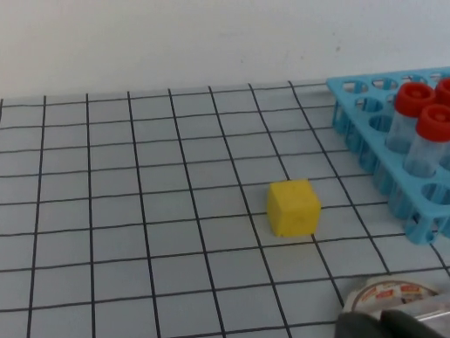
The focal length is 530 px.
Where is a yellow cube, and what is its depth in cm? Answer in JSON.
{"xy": [294, 204], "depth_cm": 47.7}
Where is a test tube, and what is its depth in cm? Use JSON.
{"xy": [416, 95], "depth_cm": 44.6}
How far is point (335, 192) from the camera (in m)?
0.546
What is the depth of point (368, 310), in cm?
44.3
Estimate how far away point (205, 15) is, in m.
0.612
